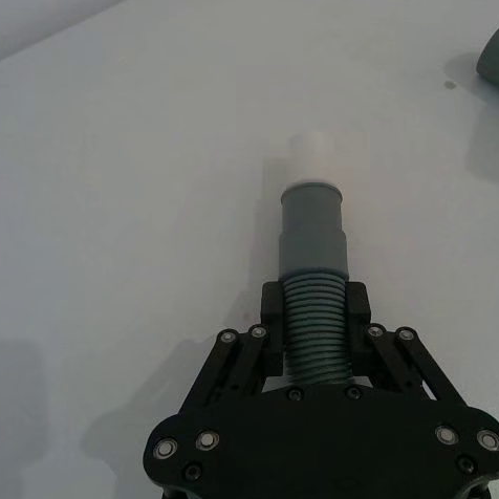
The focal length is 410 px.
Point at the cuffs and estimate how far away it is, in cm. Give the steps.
Location: (315, 223)
Edge pixels: (282, 229), (342, 228)
Size in pixels = √((342 − 282)² + (229 − 228)²) = 60 px
True size ≈ 2.2 cm
Depth = focal length × true size ÷ size in pixels = 410 × 2.2 ÷ 60 = 15.0 cm
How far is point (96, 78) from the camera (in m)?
0.161
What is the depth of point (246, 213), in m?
0.148
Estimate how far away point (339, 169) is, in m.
0.162
